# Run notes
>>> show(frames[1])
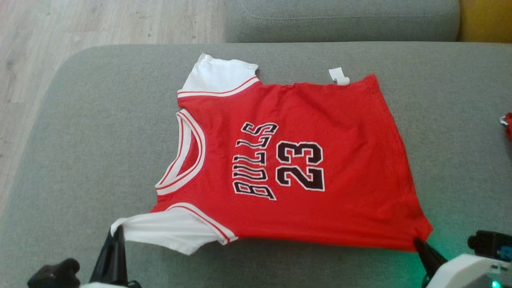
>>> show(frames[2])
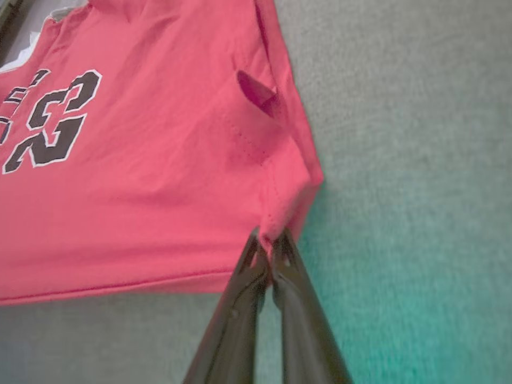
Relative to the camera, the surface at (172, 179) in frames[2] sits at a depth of 14.2 cm.
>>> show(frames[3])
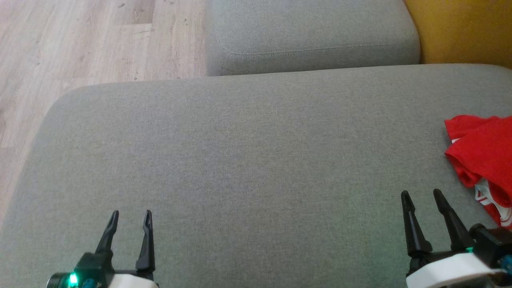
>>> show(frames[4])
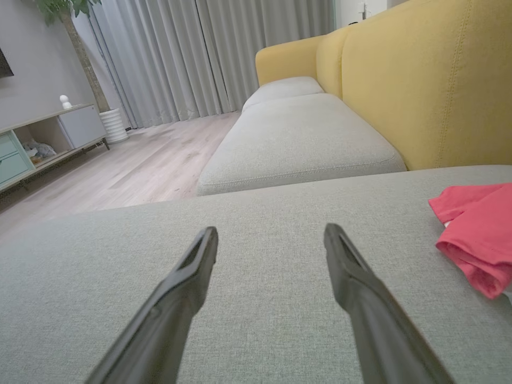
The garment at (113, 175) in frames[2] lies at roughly 16.3 cm from the camera.
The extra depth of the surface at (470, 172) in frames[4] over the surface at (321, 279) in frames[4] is 17.0 cm.
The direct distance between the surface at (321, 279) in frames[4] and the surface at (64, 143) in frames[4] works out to 297.1 cm.
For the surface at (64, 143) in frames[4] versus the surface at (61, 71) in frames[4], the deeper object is the surface at (61, 71) in frames[4].
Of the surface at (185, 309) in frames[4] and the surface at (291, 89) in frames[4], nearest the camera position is the surface at (185, 309) in frames[4].
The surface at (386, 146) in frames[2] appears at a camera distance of 11.1 cm.
